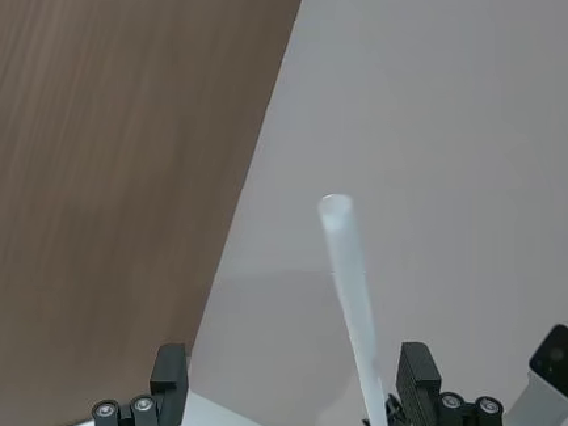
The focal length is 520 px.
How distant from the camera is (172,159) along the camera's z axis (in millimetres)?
664

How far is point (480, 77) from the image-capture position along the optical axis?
2.445ft

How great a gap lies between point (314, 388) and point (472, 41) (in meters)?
0.565

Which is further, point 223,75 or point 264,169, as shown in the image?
point 264,169

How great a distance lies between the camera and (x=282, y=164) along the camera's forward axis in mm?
839

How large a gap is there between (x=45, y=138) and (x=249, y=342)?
1.603 feet

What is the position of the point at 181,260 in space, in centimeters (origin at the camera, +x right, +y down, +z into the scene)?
(-15.1, 7.0, 75.7)

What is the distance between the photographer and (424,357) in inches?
6.51

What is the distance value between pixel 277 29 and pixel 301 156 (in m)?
0.197

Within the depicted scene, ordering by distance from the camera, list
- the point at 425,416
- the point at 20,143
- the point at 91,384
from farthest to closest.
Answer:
the point at 91,384
the point at 20,143
the point at 425,416

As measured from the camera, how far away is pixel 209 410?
0.806 metres

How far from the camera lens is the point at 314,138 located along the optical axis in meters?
0.825

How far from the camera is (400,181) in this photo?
0.778m

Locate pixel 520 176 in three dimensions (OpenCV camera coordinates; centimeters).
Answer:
(32.4, -5.0, 71.8)

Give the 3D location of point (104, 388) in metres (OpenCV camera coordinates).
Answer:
(-0.238, 0.233, 0.662)

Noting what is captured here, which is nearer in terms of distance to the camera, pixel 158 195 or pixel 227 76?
pixel 158 195

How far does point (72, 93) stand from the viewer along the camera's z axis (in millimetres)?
487

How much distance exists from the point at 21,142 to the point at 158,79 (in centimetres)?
19.2

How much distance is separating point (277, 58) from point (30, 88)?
47.4cm

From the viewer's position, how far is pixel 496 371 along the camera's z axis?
2.334ft

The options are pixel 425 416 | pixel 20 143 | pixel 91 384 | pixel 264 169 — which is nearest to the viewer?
pixel 425 416

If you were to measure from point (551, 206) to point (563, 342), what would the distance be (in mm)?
412

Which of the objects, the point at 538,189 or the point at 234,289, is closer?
the point at 538,189
